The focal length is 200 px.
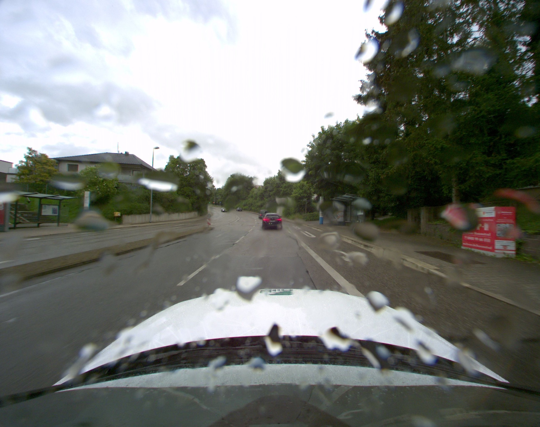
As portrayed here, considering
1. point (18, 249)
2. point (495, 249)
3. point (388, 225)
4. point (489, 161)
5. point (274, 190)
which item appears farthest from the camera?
point (274, 190)

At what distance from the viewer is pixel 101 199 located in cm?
2581

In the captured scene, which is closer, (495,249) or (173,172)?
(495,249)

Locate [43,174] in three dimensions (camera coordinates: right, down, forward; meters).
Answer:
(-35.77, -5.76, 31.37)

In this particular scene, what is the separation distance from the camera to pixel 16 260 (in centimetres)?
708

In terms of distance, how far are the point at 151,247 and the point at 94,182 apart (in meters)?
22.0

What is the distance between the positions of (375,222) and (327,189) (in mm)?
6334

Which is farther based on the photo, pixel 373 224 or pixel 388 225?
pixel 373 224

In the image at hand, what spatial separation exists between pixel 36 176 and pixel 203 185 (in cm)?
2464

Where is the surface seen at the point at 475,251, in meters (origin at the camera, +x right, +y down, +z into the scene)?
(7.25, 1.37, 7.26)

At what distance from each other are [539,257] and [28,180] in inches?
1981

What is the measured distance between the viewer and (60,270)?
5.27 metres

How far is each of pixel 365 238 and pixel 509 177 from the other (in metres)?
6.04

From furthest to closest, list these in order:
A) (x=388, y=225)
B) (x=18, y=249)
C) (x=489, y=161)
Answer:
(x=388, y=225) → (x=18, y=249) → (x=489, y=161)

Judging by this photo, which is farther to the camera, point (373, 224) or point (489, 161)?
point (373, 224)

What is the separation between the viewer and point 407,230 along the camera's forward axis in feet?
49.5

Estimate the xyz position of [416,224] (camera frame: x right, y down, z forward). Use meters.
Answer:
(10.12, 0.87, 14.29)

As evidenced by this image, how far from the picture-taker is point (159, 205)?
30309 millimetres

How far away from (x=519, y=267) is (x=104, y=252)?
1276 centimetres

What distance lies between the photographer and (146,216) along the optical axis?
27.4 metres

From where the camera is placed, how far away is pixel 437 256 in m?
6.59

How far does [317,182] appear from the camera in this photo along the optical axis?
23.5 m

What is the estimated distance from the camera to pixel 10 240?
1253 centimetres
